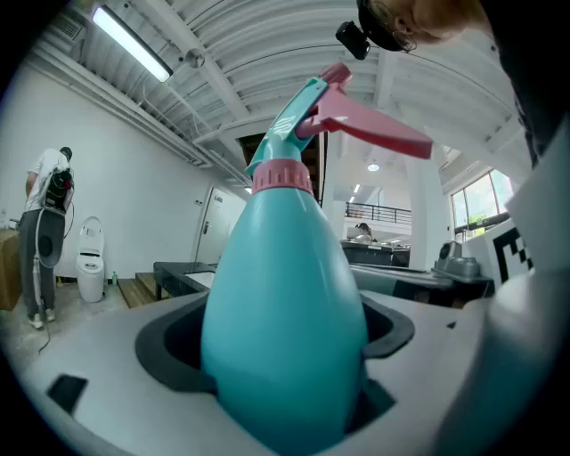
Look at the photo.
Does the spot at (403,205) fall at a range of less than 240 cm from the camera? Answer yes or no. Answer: no
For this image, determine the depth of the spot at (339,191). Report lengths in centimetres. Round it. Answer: 560 cm
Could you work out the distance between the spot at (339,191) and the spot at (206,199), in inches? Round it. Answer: 204 in
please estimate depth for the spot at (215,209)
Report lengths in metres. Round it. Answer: 3.35 m
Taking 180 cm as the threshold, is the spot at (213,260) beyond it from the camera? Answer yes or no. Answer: yes
